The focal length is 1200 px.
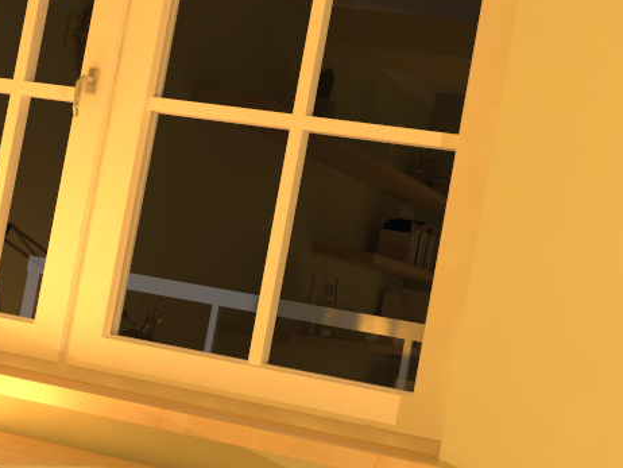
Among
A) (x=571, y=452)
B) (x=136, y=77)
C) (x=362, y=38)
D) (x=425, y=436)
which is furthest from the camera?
(x=136, y=77)

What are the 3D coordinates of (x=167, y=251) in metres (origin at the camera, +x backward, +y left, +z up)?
(-2.72, 0.32, -0.04)

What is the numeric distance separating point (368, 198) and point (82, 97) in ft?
2.41

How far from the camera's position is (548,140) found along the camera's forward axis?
2.26 metres

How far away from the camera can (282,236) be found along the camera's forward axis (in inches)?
102

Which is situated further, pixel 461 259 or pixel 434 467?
pixel 461 259

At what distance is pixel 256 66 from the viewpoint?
106 inches

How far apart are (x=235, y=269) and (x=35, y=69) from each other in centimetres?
71

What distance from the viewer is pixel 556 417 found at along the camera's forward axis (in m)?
2.18

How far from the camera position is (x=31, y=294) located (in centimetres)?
284

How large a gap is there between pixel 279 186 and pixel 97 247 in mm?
454

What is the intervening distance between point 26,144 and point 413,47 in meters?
0.96

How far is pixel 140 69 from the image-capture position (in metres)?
2.77

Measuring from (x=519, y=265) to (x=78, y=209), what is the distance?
1.07 m

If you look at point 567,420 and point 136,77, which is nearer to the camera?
point 567,420

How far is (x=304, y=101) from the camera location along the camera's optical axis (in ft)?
8.58

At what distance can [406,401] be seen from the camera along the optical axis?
243 cm

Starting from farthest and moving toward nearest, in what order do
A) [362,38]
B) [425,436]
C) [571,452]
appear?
1. [362,38]
2. [425,436]
3. [571,452]

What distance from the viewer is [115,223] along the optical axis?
2.74 metres

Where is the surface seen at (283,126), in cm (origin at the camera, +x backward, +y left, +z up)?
(-263, 6, 23)

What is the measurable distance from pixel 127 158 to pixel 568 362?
1128 millimetres

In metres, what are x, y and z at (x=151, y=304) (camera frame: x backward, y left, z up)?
(-2.72, 0.35, -0.16)

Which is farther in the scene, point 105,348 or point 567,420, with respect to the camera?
point 105,348
